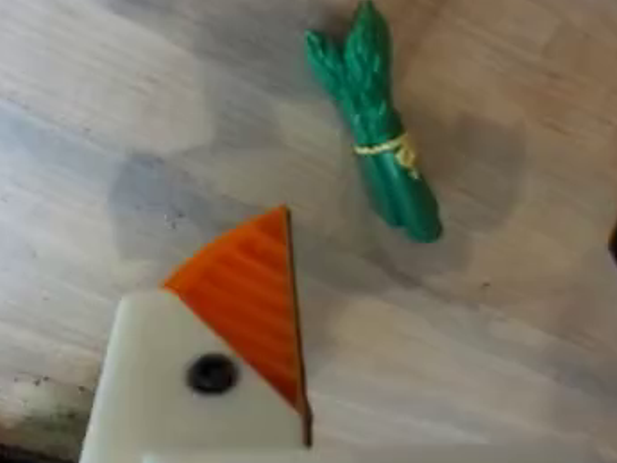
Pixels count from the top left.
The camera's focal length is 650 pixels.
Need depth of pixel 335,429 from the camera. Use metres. It's 0.322 metres away.
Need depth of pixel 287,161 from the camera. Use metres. The depth is 0.284 metres.
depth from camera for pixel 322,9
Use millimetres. Its depth is about 274 millimetres.
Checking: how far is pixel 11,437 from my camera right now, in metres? Looks like 0.281 metres.
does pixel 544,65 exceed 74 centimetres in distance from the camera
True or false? False.
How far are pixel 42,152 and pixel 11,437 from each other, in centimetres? The distance is about 12.4 centimetres.
